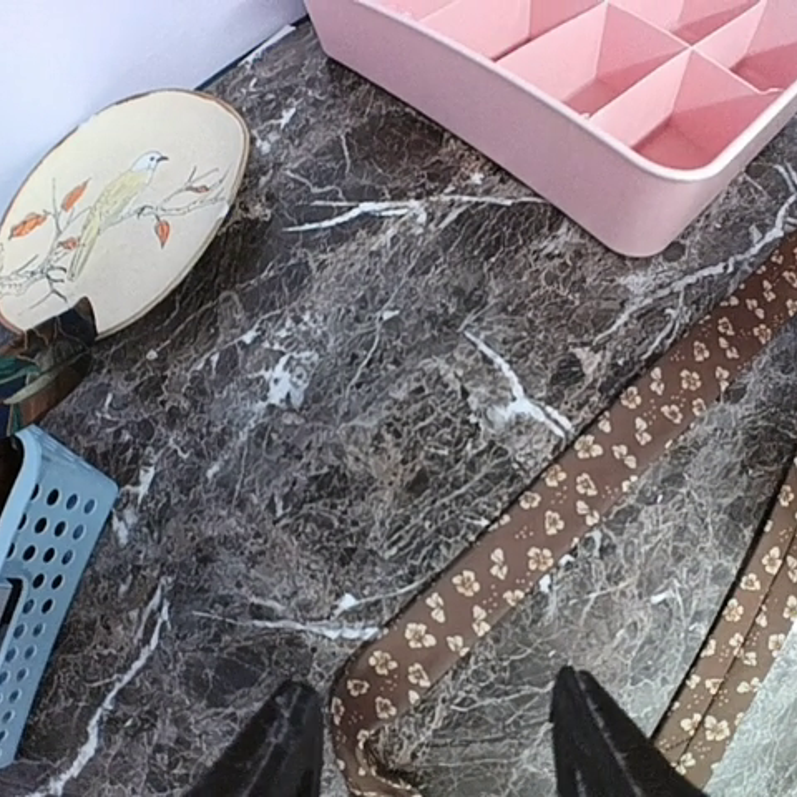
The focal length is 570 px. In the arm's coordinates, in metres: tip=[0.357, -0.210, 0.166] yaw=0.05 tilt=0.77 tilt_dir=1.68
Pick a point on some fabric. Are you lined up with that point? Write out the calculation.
Fabric: pixel (484, 585)
Going straight down, the gripper lands at: (458, 643)
Error right in the picture ≈ 0.011 m
Error up in the picture ≈ 0.026 m
Picture right, in the arm's axes = (cos(yaw), sin(yaw)) = (cos(0.05), sin(0.05)) = (0.999, 0.050)
Picture up, in the arm's axes = (-sin(yaw), cos(yaw)) = (-0.050, 0.999)
Move = error right × picture right + error up × picture up = 0.011 × (0.999, 0.050) + 0.026 × (-0.050, 0.999) = (0.010, 0.027) m
Goal = tip + move = (0.357, -0.210) + (0.010, 0.027) = (0.367, -0.183) m
Length of the move = √(0.010² + 0.027²) = 0.029 m
Lined up (within 0.02 m)? 0.029 ≥ 0.02, so no
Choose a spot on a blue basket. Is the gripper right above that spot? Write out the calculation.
Blue basket: pixel (60, 502)
Going straight down, the gripper lands at: (458, 643)
Error right in the picture ≈ -0.178 m
Error up in the picture ≈ 0.056 m
Picture right, in the arm's axes = (cos(yaw), sin(yaw)) = (cos(0.05), sin(0.05)) = (0.999, 0.050)
Picture up, in the arm's axes = (-sin(yaw), cos(yaw)) = (-0.050, 0.999)
Move = error right × picture right + error up × picture up = -0.178 × (0.999, 0.050) + 0.056 × (-0.050, 0.999) = (-0.181, 0.047) m
Goal = tip + move = (0.357, -0.210) + (-0.181, 0.047) = (0.176, -0.163) m
Length of the move = √((-0.181)² + 0.047²) = 0.187 m
Lined up (within 0.02 m)? 0.187 ≥ 0.02, so no
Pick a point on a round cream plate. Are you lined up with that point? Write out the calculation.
Round cream plate: pixel (127, 203)
Going straight down, the gripper lands at: (458, 643)
Error right in the picture ≈ -0.203 m
Error up in the picture ≈ 0.253 m
Picture right, in the arm's axes = (cos(yaw), sin(yaw)) = (cos(0.05), sin(0.05)) = (0.999, 0.050)
Picture up, in the arm's axes = (-sin(yaw), cos(yaw)) = (-0.050, 0.999)
Move = error right × picture right + error up × picture up = -0.203 × (0.999, 0.050) + 0.253 × (-0.050, 0.999) = (-0.215, 0.243) m
Goal = tip + move = (0.357, -0.210) + (-0.215, 0.243) = (0.142, 0.033) m
Length of the move = √((-0.215)² + 0.243²) = 0.324 m
Lined up (within 0.02 m)? 0.324 ≥ 0.02, so no
